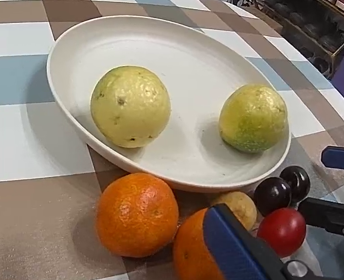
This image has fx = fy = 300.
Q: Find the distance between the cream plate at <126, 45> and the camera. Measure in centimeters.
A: About 27.2 cm from the camera.
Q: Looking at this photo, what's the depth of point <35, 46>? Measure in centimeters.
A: Point <35, 46> sits about 24.1 cm away.
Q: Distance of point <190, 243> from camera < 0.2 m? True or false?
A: true
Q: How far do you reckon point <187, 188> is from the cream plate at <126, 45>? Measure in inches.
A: Roughly 6.6 in in a straight line.
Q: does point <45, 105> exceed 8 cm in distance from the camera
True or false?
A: true
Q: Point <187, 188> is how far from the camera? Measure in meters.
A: Roughly 0.162 m from the viewpoint.
